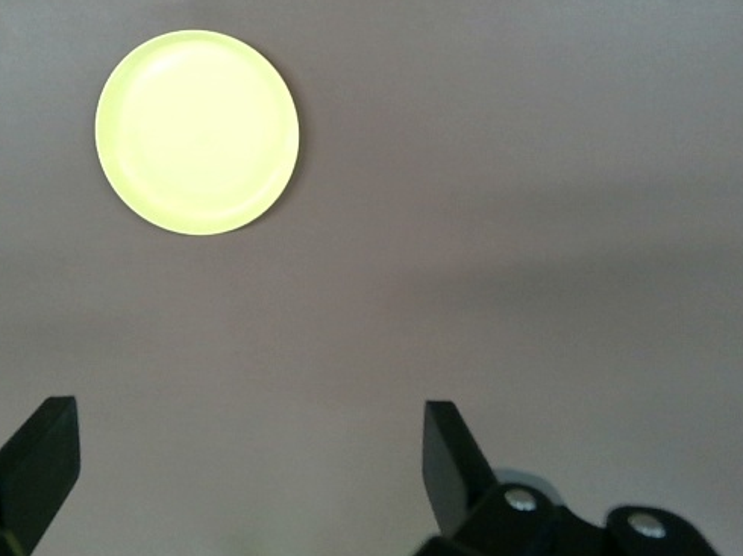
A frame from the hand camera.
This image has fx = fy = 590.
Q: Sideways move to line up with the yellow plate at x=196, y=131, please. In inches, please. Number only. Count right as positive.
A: -3.1
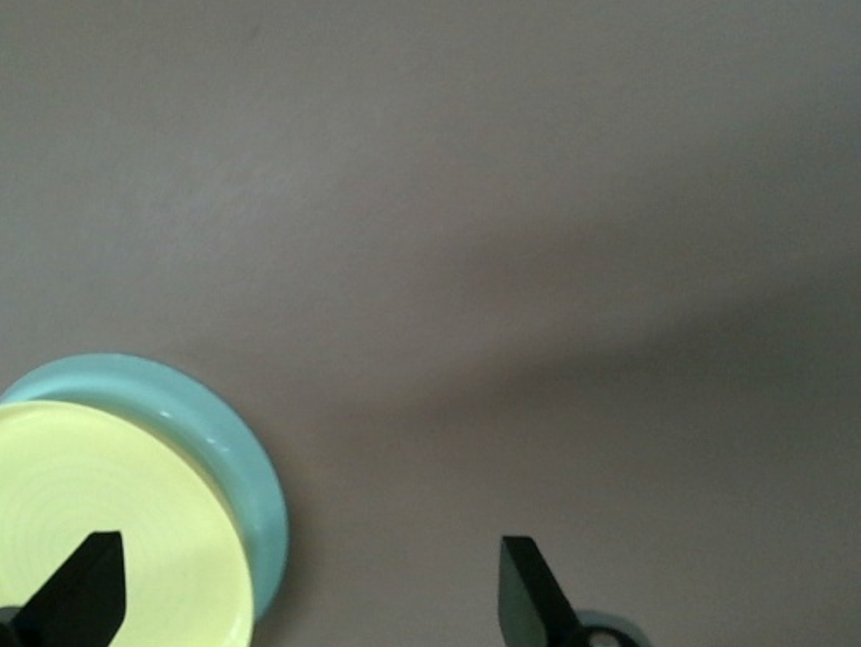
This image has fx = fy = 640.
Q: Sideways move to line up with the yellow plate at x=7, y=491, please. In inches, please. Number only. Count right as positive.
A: -6.4
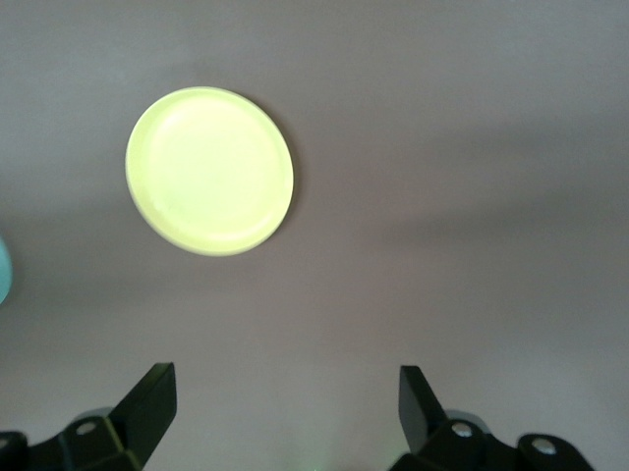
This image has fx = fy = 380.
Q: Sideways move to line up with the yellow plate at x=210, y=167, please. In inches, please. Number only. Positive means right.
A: -4.2
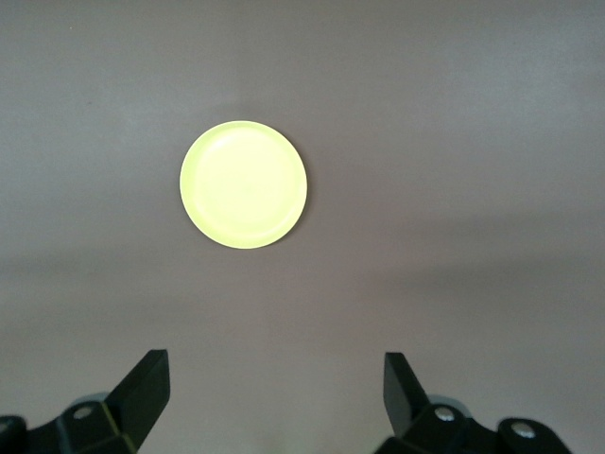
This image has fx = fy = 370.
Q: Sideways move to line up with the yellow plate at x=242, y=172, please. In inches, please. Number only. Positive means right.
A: -3.1
